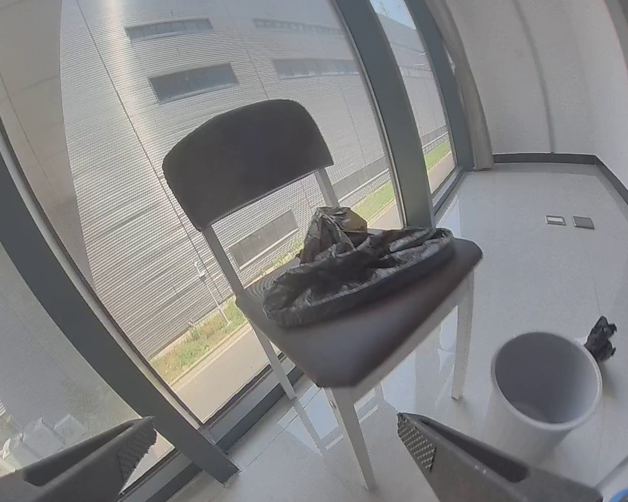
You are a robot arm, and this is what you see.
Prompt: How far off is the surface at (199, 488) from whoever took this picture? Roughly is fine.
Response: 0.49 m

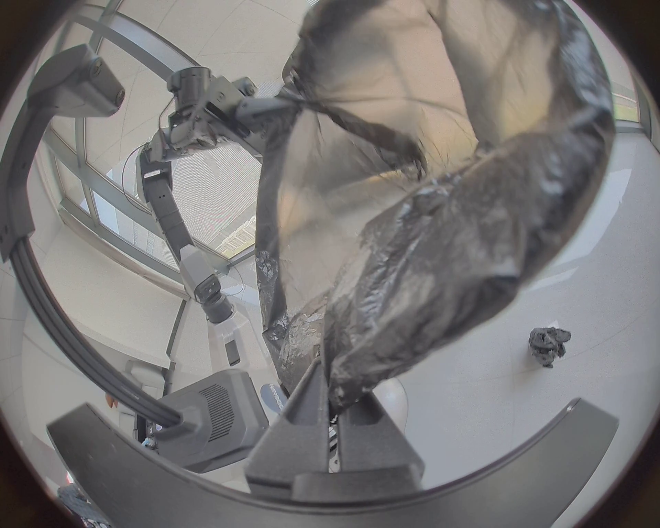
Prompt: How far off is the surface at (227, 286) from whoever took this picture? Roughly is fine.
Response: 1.62 m

